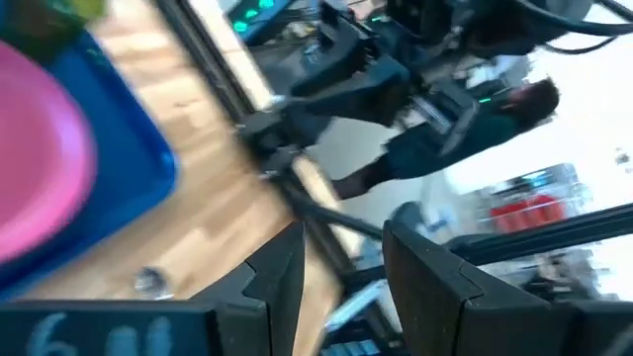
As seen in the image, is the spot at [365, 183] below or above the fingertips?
above
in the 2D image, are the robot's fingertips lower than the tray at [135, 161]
yes
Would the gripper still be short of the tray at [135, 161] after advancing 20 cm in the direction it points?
yes
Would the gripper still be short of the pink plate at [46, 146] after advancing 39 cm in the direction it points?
no
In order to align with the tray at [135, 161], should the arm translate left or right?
left
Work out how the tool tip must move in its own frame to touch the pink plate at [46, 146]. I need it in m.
0.315 m to the left, 0.030 m down, 0.248 m forward
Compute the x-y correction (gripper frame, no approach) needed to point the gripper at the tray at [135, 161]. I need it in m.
0.268 m to the left, 0.071 m down
